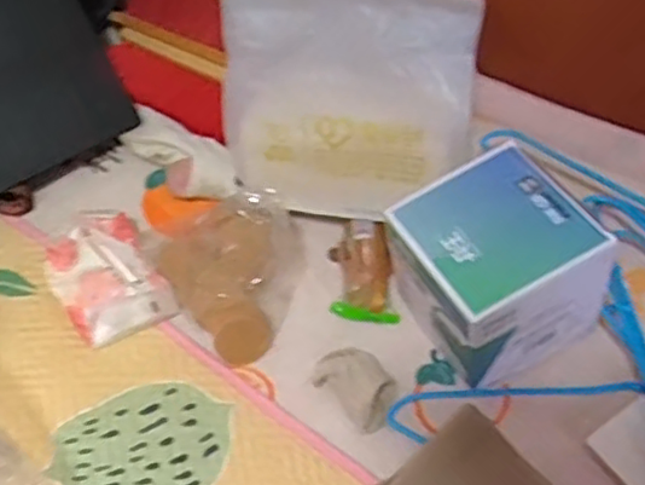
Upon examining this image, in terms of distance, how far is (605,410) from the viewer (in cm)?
62.9

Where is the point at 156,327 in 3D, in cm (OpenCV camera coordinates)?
(-15.6, 7.9, 69.0)

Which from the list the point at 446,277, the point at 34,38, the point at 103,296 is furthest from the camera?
the point at 34,38

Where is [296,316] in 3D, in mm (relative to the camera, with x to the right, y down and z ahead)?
(-25, 71, 720)

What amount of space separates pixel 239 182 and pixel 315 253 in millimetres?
106

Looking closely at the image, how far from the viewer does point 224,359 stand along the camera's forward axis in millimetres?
673

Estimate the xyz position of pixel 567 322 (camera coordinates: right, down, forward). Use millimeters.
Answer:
(197, 65, 619)

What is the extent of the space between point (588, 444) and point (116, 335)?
0.42 metres

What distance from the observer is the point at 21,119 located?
2.428 feet

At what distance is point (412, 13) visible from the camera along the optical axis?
63.9 centimetres

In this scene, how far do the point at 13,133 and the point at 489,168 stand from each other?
0.46m

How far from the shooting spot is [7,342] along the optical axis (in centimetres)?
67.8

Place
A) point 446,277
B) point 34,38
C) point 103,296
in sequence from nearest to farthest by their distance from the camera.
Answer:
point 446,277, point 103,296, point 34,38

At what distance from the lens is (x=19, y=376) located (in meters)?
0.66

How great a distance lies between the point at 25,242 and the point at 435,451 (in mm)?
468

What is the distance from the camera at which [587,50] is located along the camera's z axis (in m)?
0.88

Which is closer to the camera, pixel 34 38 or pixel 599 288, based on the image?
pixel 599 288

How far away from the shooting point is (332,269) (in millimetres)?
749

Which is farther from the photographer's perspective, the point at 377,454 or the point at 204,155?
the point at 204,155

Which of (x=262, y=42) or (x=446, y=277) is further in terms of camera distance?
(x=262, y=42)

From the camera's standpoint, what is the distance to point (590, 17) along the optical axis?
2.732 feet

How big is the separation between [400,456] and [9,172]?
0.47m

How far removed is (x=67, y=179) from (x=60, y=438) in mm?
308
